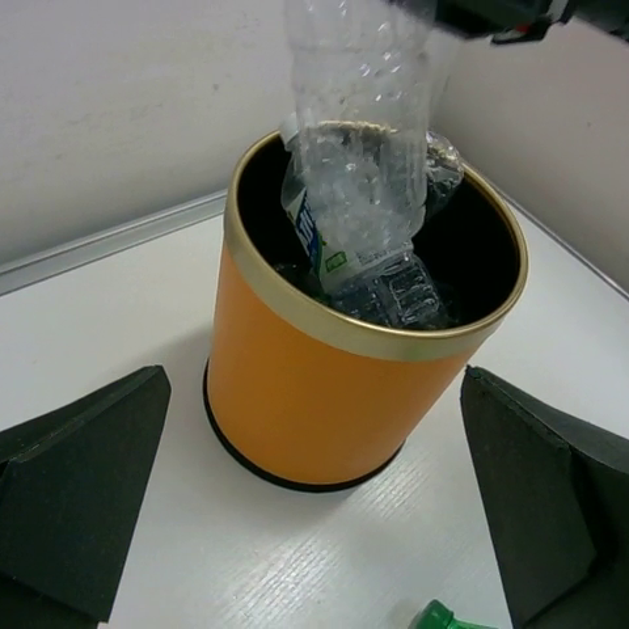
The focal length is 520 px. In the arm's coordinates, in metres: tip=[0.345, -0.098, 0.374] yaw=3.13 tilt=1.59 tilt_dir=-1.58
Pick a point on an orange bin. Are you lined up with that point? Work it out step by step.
Orange bin: at (317, 393)
Going straight down, the gripper lands at: (242, 623)
Offset right in the picture: about 0.032 m
Offset up in the picture: about 0.114 m
Picture right, in the arm's axes = (cos(yaw), sin(yaw)) = (cos(3.13), sin(3.13)) = (-1.000, 0.012)
Picture up, in the arm's axes = (-sin(yaw), cos(yaw)) = (-0.012, -1.000)
Move = offset right * picture right + offset up * picture up = 0.032 * (-1.000, 0.012) + 0.114 * (-0.012, -1.000) = (-0.033, -0.114) m
New position = tip + move = (0.345, -0.098) + (-0.033, -0.114) = (0.312, -0.212) m
Length of the move = sqrt((-0.033)^2 + (-0.114)^2) = 0.119 m
Lined up (within 0.02 m)? 0.119 >= 0.02, so no
